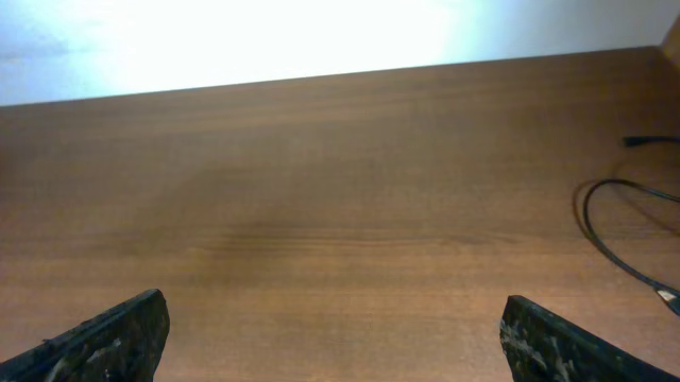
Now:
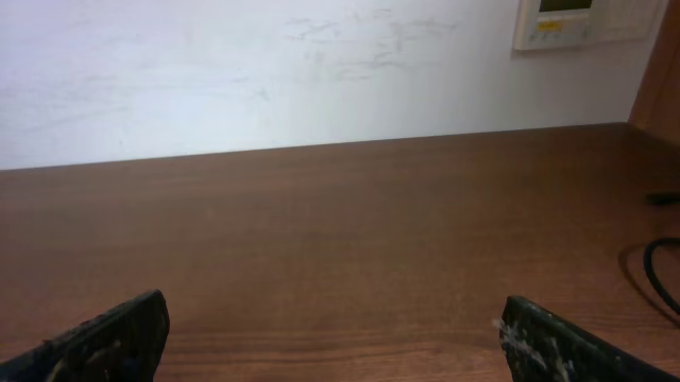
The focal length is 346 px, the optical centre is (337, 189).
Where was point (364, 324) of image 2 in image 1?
[403, 226]
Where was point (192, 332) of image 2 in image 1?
[305, 227]
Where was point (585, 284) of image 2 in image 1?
[544, 208]
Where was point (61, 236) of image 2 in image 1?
[199, 157]
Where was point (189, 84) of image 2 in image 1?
[263, 24]
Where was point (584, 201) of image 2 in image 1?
[574, 139]
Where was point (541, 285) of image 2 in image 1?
[515, 207]
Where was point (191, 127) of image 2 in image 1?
[265, 59]
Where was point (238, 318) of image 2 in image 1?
[329, 220]
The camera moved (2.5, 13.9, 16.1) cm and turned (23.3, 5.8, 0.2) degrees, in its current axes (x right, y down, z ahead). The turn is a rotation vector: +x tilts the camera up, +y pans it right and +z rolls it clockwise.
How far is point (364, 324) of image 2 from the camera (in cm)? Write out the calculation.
Same point in image 1: (403, 226)
Lens distortion: small
Without the rotation = (403, 226) rotated by (-23.3, -5.8, -0.2) degrees = (374, 382)
Parallax in y = 382 - 324 = 58 px
Pixels from centre = 382 - 189 = 193 px
Depth = (focal length × move down - pixels from centre × move ahead) / parallax = (346 × 13.9 - 193 × 16.1) / 58 = (4809.4 - 3107.3) / 58 = 1702.1 / 58 = 29.3 cm
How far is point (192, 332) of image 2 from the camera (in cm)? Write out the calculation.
Same point in image 1: (305, 227)
Lens distortion: small
Without the rotation = (305, 227) rotated by (-23.3, -5.8, -0.2) degrees = (262, 388)
Parallax in x = 262 - 192 = 70 px
Pixels from centre = 262 - 337 = -75 px
Depth = (focal length × move right - pixels from centre × move ahead) / parallax = (346 × 2.5 - (-75) × 16.1) / 70 = (865 - (-1207.5)) / 70 = 2072.5 / 70 = 29.6 cm
